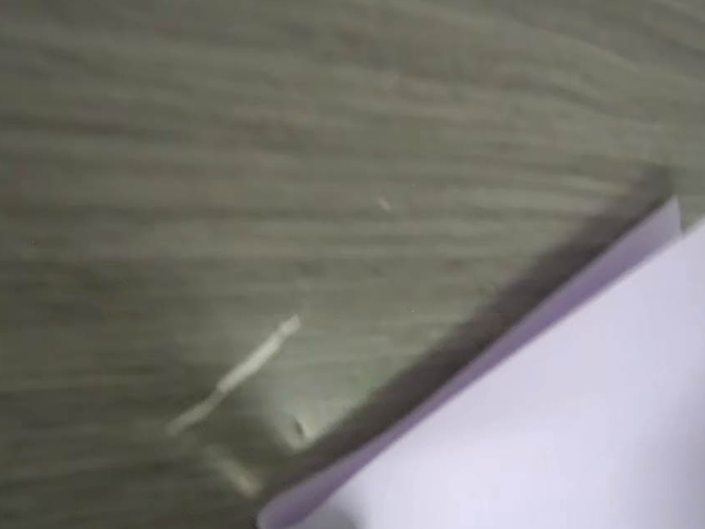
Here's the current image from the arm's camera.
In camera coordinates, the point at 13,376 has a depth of 65 mm.
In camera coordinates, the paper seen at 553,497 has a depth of 118 mm.
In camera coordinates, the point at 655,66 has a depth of 104 mm.
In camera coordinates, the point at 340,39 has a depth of 75 mm.
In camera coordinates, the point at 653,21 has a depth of 101 mm.
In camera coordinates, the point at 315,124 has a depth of 76 mm.
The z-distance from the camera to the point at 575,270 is 107 mm.
